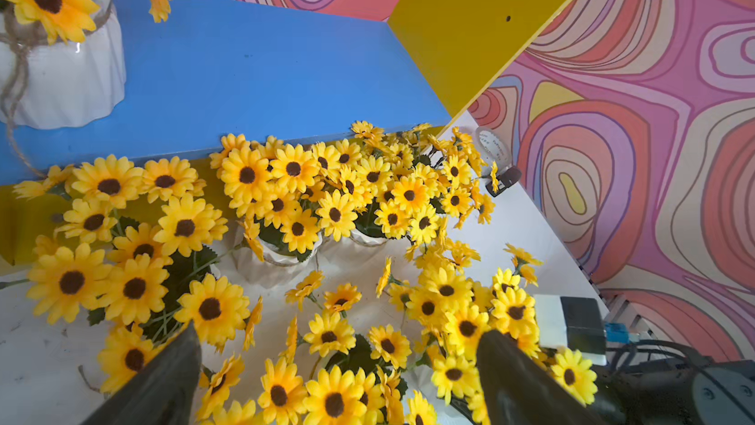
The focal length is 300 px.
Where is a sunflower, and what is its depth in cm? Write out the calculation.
Pixel: (216, 304)
Endpoints: (190, 291), (242, 328)
Apparent size = sqrt((242 - 190)**2 + (328 - 291)**2) = 64 px
Physical size ~ 3.9 cm
Distance = focal length * physical size / apparent size = 300 * 3.9 / 64 = 18.3 cm
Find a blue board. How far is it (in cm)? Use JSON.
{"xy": [306, 71], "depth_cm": 35.5}
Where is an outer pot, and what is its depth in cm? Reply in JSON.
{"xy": [74, 94], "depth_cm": 19.6}
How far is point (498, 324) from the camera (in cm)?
25.0
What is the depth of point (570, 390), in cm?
23.5
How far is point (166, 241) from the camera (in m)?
0.19
